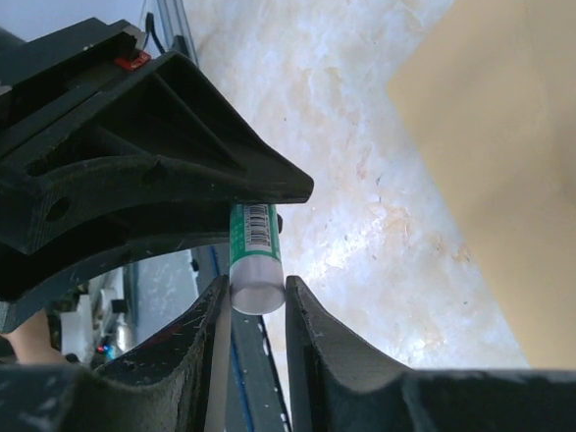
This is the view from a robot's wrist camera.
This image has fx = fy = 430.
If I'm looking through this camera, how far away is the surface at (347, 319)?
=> 280 millimeters
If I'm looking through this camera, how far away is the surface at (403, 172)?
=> 242 millimeters
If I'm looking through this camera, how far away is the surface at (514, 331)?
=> 187 millimeters
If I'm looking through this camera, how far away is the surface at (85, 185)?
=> 104 millimeters
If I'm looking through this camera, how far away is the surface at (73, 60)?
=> 125 millimeters
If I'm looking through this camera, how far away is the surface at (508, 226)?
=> 189 millimeters
